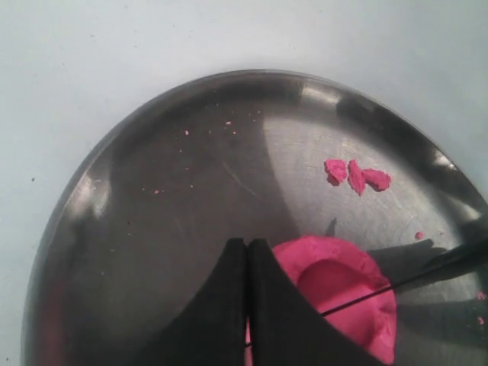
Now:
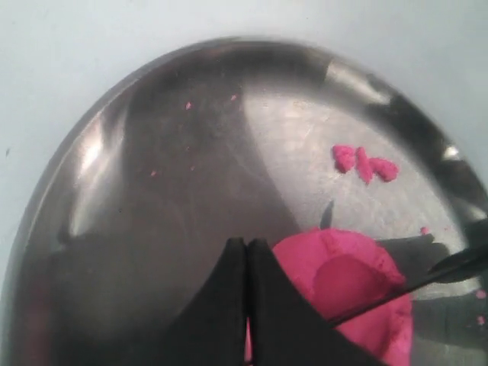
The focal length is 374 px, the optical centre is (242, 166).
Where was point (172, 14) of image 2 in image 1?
[173, 55]
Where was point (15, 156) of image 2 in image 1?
[41, 183]
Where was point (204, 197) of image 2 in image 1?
[202, 211]
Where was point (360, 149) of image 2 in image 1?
[351, 162]
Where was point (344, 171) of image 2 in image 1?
[336, 183]
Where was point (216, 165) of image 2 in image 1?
[214, 183]
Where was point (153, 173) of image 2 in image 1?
[156, 192]
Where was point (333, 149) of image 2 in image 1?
[325, 163]
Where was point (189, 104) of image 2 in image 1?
[187, 131]
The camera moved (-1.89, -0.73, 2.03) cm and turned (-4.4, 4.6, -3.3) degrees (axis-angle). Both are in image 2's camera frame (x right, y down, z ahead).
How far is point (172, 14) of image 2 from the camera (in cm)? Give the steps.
Match in image 1: (173, 55)
Lens distortion: small
Corrected for the turn = (173, 55) rotated by (4.4, -4.6, 3.3) degrees = (147, 16)
Disparity in x = 147 - 172 = -25 px
Pixels from centre = 147 - 242 = -95 px
Depth = (focal length · move right - pixels from centre · move ahead) / disparity = (374 · (-1.89) - (-95) · 2.03) / (-25) = (-706.86 - (-192.85)) / (-25) = -514.01 / (-25) = 20.6 cm
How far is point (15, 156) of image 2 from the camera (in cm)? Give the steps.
Match in image 1: (41, 183)
Lens distortion: small
Corrected for the turn = (41, 183) rotated by (4.4, -4.6, 3.3) degrees = (0, 141)
Disparity in x = 0 - 15 = -15 px
Pixels from centre = 0 - 242 = -242 px
Depth = (focal length · move right - pixels from centre · move ahead) / disparity = (374 · (-1.89) - (-242) · 2.03) / (-15) = (-706.86 - (-491.26)) / (-15) = -215.6 / (-15) = 14.4 cm
